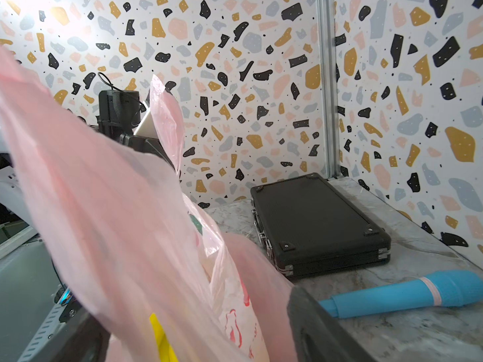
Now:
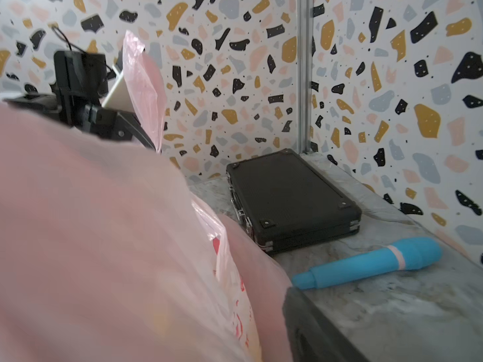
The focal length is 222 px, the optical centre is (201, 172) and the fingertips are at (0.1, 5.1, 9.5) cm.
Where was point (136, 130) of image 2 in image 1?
[160, 153]
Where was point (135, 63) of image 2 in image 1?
[158, 100]
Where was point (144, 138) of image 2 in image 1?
[166, 160]
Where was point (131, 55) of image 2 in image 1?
[156, 94]
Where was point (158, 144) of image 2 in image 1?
[177, 166]
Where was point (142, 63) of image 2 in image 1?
[164, 99]
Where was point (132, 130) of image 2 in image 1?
[157, 154]
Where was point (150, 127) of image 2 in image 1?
[171, 151]
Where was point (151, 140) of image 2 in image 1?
[172, 163]
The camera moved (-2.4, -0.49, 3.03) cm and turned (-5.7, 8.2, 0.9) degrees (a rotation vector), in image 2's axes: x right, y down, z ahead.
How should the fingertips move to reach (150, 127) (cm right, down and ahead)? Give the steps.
Same point in image 1: (171, 151)
Lens distortion: small
Without the rotation = (171, 151) rotated by (5.7, -8.2, -0.9) degrees = (137, 128)
Parallax in x = 137 - 150 = -13 px
Pixels from centre = 137 - 201 = -64 px
Depth = (focal length * move right - pixels from centre * move ahead) / parallax = (222 * (-2.4) - (-64) * 3.03) / (-13) = (-532.8 - (-193.92)) / (-13) = -338.88 / (-13) = 26.1 cm
Right of the camera ~ -6.1 cm
Down from the camera ~ -5.0 cm
Offset = (right, down, depth) - fingertips = (-6.1, -5.0, 26.1) - (0.1, 5.1, 9.5) = (-6.2, -10.1, 16.6) cm
Between the fingers? no
